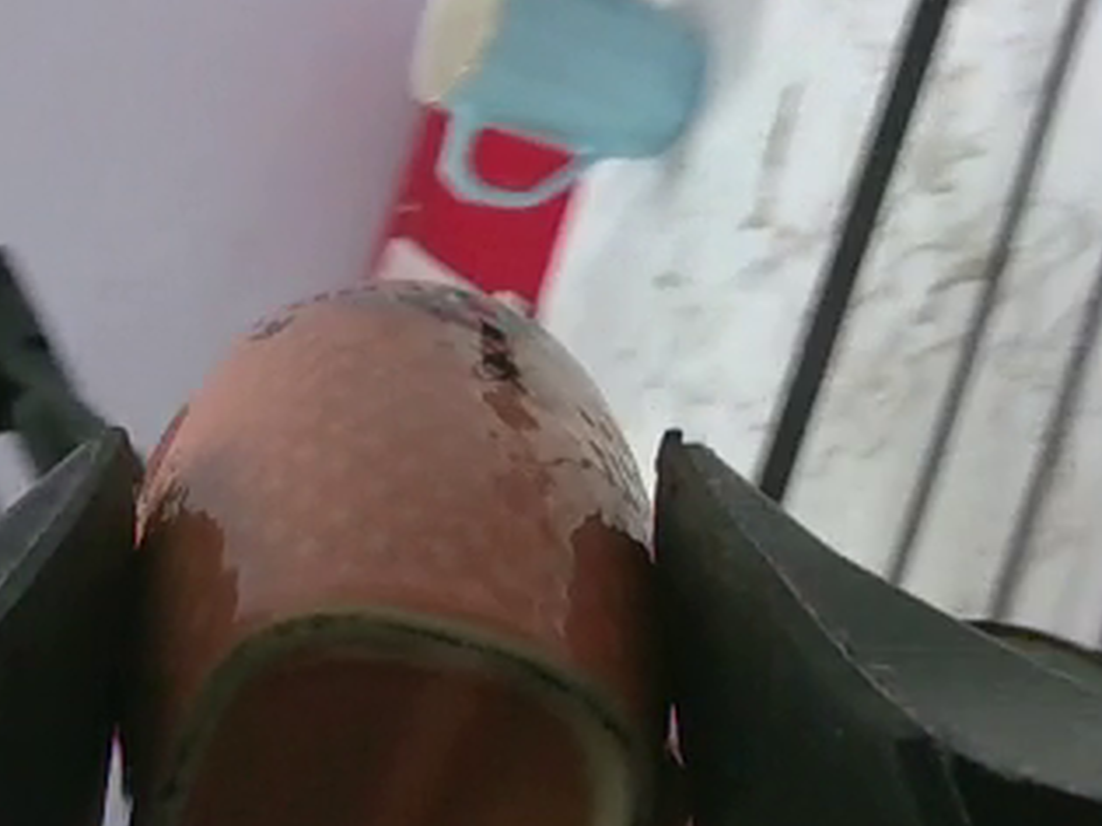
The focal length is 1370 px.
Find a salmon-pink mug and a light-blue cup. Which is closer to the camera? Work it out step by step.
Salmon-pink mug: at (400, 698), depth ≈ 11.3 cm
Light-blue cup: at (547, 50), depth ≈ 56.9 cm
Depths: 11.3 < 56.9
Answer: salmon-pink mug
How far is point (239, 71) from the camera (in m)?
0.874
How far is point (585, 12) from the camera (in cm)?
57.7
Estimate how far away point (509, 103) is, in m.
0.579
